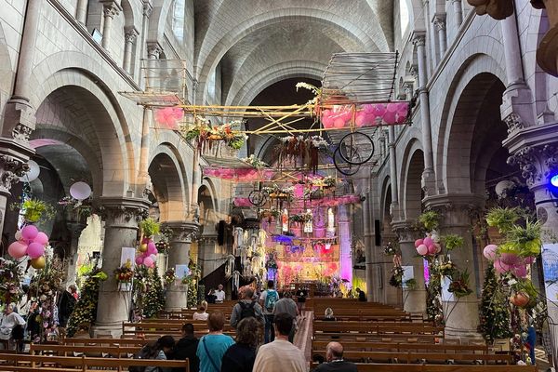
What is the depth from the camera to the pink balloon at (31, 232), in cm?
727.7
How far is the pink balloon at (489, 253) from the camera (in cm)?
673.4
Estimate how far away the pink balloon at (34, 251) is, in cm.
714.3
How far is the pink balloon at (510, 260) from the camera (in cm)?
575.8
